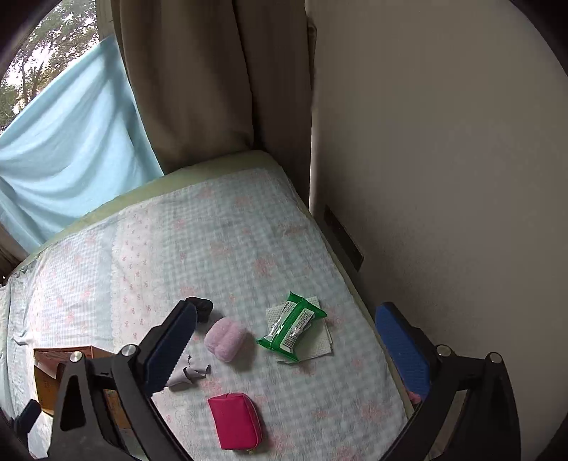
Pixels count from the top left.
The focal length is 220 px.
Query: Is a can in the frame? (Y/N)
Result: N
Query: What is the depth value of pixel (270, 294)? A rough figure will do.
Result: about 16 inches
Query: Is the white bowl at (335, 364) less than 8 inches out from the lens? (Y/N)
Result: white bowl not visible
Query: What's the camera's distance to the beige wall at (443, 177)? A rough figure will do.
Result: about 11 inches
